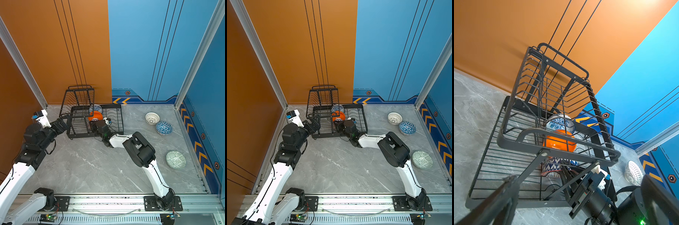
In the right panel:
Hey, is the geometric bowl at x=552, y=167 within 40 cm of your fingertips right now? Yes.
